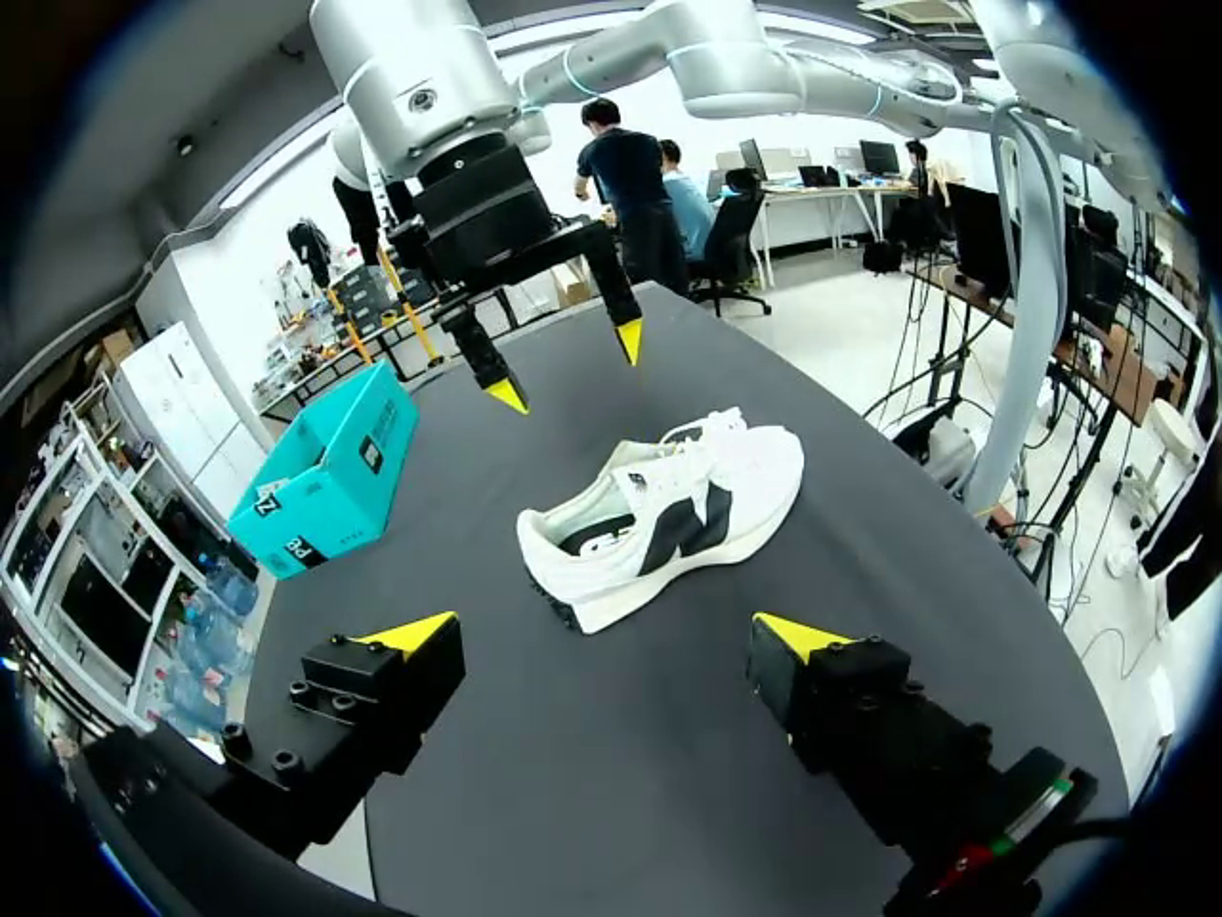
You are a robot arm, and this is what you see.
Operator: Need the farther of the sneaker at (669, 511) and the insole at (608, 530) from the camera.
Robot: The insole lies farther out.
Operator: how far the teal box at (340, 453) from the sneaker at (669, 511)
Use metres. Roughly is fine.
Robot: The distance is about 0.49 metres.
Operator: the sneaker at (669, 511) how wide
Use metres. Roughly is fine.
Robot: 0.12 metres or so.
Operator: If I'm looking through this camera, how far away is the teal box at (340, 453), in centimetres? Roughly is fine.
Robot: The teal box at (340, 453) sits about 51 centimetres away.
